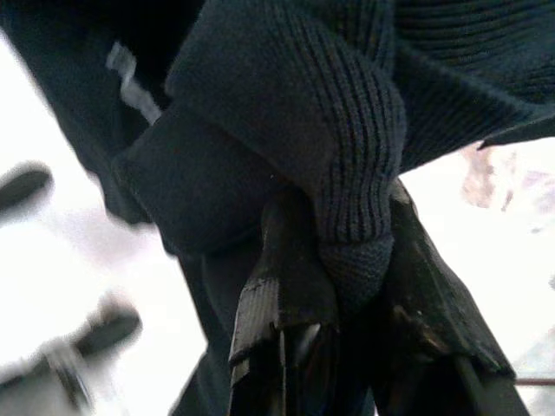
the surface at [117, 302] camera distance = 69.5 centimetres.
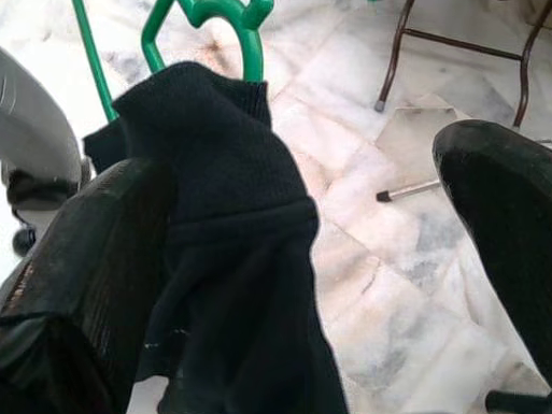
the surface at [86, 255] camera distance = 6.2 centimetres.
